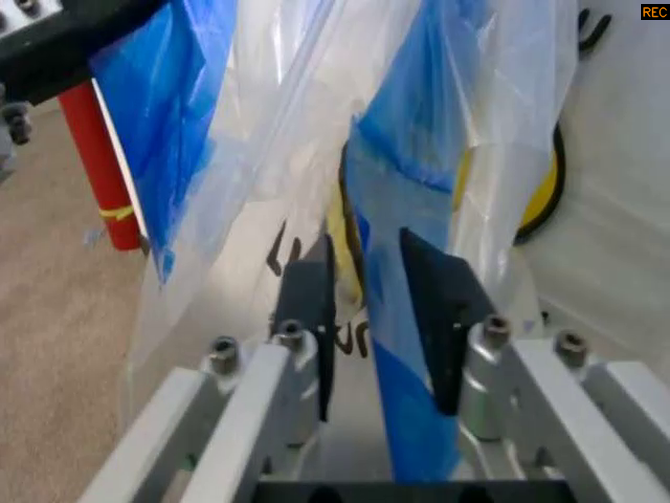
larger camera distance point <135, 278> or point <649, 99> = point <135, 278>
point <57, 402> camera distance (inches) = 26
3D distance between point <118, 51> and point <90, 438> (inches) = 27
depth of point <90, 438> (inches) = 24
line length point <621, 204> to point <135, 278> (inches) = 40
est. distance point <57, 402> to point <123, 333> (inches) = 6
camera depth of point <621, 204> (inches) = 8
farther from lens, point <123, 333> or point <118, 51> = point <123, 333>
